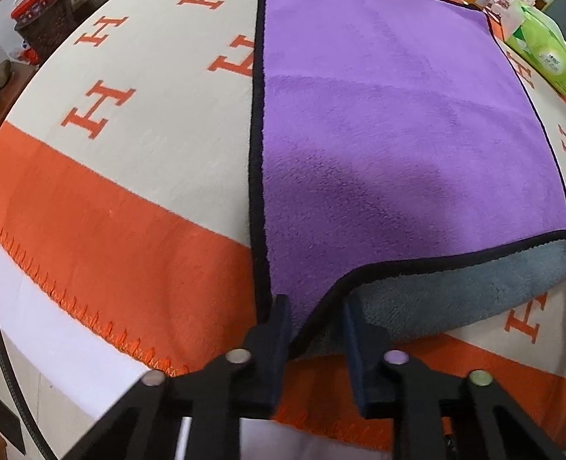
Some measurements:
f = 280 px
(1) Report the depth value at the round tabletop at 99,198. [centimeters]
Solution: 14.1 cm.
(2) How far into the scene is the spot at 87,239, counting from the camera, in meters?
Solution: 0.135 m.
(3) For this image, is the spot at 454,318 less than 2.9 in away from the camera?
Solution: No.
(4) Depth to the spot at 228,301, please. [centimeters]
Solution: 13.4 cm.
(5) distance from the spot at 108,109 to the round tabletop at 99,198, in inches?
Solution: 2.6 in.
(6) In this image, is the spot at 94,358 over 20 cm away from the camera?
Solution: No.
